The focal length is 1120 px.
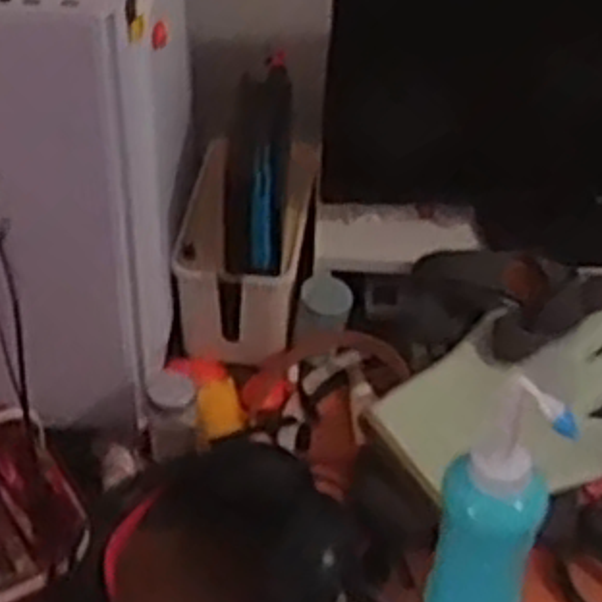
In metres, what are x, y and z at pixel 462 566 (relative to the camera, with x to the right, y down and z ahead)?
(0.117, 0.192, 0.842)

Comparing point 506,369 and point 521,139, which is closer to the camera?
point 506,369

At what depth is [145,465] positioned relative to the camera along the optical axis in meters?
0.954

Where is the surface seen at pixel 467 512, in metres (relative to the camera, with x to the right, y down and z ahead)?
(0.116, 0.147, 0.806)

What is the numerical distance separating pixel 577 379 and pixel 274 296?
0.284m

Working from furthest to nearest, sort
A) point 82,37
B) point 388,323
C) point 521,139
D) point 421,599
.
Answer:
point 521,139, point 388,323, point 421,599, point 82,37

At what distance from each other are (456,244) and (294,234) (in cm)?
16.7

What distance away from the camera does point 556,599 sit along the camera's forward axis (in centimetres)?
93.0

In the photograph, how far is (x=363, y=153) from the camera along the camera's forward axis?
1.420 metres

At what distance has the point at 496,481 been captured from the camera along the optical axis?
79.4cm

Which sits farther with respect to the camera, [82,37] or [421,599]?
[421,599]

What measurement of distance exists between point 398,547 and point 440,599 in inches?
3.41

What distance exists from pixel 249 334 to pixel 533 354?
0.264m

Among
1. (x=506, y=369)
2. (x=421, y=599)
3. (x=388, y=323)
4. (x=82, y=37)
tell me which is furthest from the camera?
(x=388, y=323)

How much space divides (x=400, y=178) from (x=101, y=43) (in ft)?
2.492

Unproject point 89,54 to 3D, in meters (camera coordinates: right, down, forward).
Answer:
(-0.146, -0.170, 0.762)

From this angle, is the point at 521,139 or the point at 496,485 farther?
the point at 521,139

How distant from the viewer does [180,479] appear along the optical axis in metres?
0.911

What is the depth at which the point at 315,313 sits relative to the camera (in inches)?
42.09

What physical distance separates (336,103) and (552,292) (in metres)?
0.400

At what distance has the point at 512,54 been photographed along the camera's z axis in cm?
118.2

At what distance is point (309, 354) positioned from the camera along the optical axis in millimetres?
1104

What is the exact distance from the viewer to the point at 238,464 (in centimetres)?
92.2
